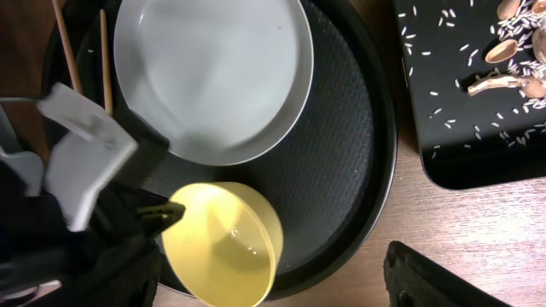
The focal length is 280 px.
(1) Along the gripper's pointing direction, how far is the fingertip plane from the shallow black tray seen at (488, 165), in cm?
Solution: 13.1 cm.
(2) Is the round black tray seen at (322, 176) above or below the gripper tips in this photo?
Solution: Above.
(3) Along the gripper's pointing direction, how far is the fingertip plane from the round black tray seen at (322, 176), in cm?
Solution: 16.2 cm.
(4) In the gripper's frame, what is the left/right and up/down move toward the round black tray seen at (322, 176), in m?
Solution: Right 0.049 m / down 0.060 m.
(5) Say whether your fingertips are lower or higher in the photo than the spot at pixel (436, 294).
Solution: Higher.
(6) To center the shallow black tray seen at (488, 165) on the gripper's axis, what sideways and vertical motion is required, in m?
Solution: Right 0.178 m / down 0.032 m.
